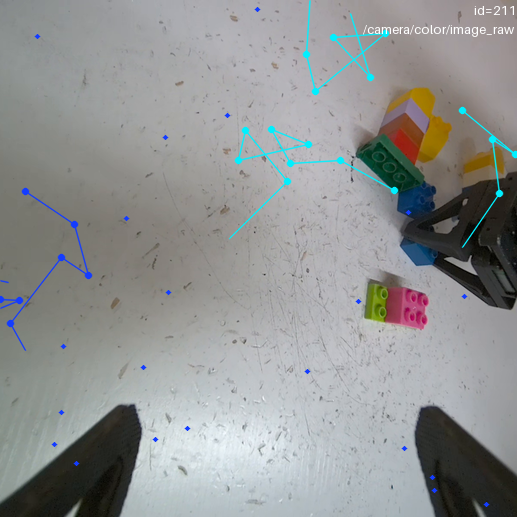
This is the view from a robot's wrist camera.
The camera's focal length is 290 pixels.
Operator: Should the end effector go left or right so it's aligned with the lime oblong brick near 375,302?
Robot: right
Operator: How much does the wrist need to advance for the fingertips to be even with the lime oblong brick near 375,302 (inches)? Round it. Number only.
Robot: 6
